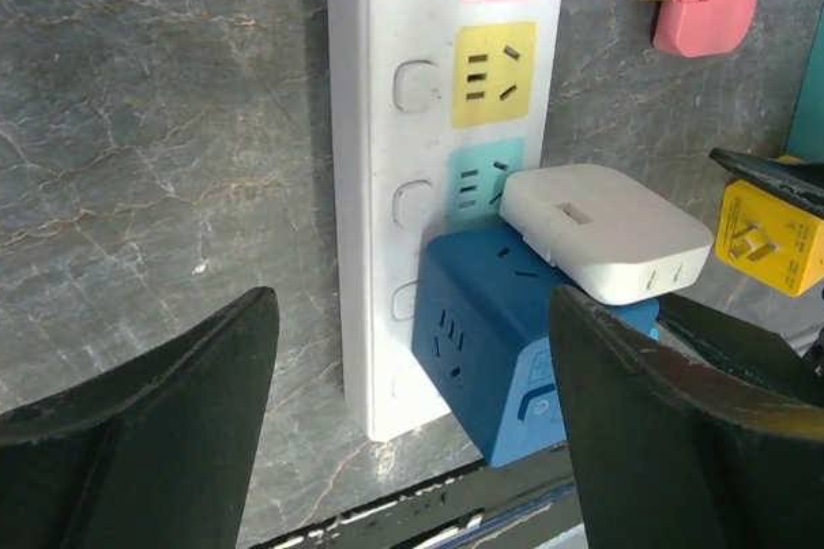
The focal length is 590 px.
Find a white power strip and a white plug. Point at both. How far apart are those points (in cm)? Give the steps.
White power strip: at (443, 78), depth ≈ 19.2 cm
White plug: at (623, 241), depth ≈ 18.9 cm
Gap across the image ≈ 7.8 cm
Depth gap = 19.2 - 18.9 = 0.3 cm
Distance = √(gap across the image² + depth gap²) = √(7.8² + 0.3²) = 7.8 cm
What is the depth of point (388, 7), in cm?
17.2
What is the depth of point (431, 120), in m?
0.20
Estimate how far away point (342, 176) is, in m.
0.21
